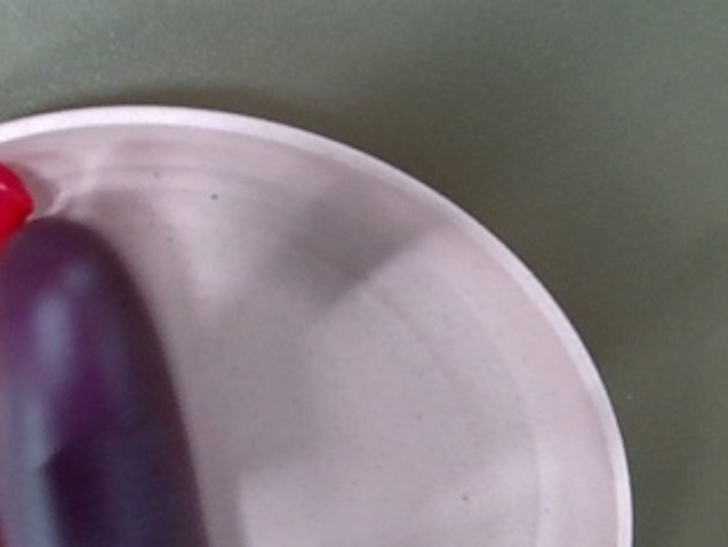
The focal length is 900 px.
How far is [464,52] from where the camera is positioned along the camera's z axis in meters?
0.18

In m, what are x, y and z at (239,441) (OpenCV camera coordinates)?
(-0.028, 0.037, 0.197)

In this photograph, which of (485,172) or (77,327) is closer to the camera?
(77,327)

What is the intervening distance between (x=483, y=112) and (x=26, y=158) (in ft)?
0.29

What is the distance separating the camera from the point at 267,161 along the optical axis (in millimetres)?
171

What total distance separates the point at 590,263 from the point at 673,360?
3.1cm

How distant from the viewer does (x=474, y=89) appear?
18.1cm

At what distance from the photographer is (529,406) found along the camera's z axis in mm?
196

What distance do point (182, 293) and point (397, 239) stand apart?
4.5cm

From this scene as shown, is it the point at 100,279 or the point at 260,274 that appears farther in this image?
the point at 260,274

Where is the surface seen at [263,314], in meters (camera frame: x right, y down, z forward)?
(-0.021, 0.009, 0.187)

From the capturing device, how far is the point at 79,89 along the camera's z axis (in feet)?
0.57

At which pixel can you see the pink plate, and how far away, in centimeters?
(423, 413), 19.8 centimeters

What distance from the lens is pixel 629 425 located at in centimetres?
21.2

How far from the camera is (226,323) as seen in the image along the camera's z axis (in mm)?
187

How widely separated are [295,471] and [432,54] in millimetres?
94

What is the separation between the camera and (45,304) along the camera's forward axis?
150mm

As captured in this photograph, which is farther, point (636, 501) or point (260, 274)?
point (636, 501)
